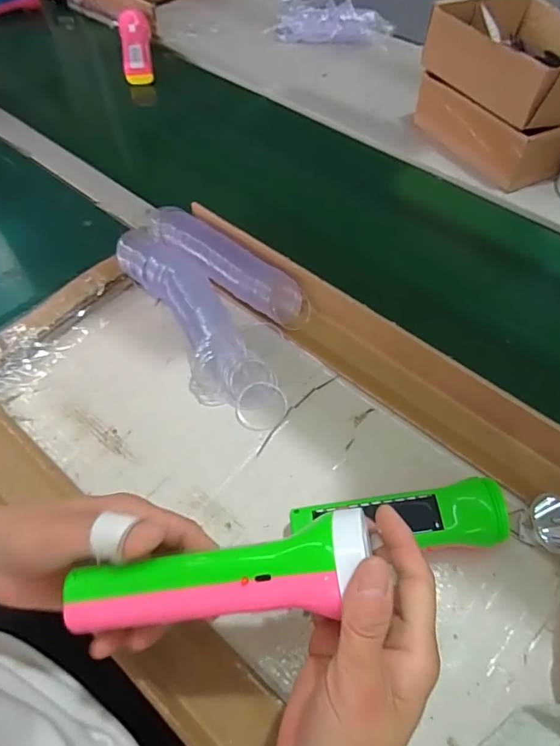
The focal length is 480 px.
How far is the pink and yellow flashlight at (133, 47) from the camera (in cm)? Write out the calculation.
Endpoints: (131, 8), (141, 86)
Actual size ≈ 13.2 cm
Apparent size = √((141 − 131)² + (86 − 8)²) = 79 px
Depth = focal length × actual size ÷ apparent size = 480 × 13.2 ÷ 79 = 80.2 cm
